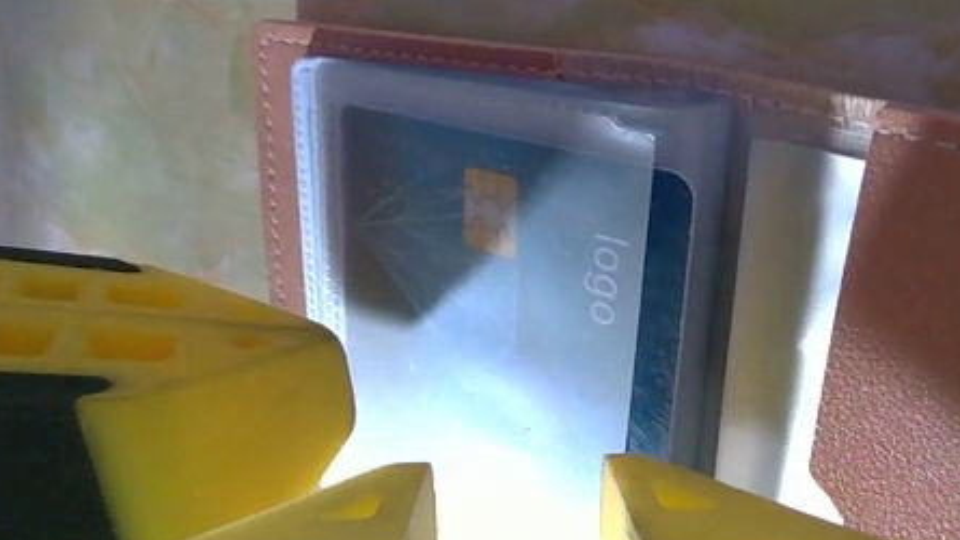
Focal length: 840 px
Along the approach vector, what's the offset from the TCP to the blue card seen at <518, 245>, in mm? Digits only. 24
